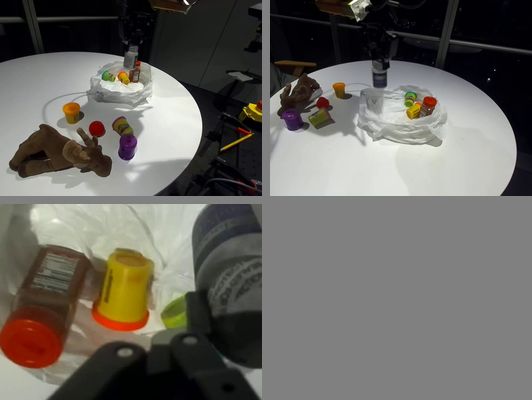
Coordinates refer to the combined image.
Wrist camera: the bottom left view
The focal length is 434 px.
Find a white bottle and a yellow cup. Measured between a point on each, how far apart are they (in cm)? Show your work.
White bottle: at (234, 235), depth: about 16.7 cm
Yellow cup: at (125, 289), depth: about 35.9 cm
Offset in the image plane: about 7.3 cm
Depth offset = 35.9 - 16.7 = 19.2 cm
Total distance = sqrt(offset in the image plane^2 + depth offset^2) = sqrt(7.3^2 + 19.2^2) = 20.5 cm
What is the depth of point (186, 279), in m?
0.384
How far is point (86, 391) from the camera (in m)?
0.102
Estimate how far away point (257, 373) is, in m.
0.466
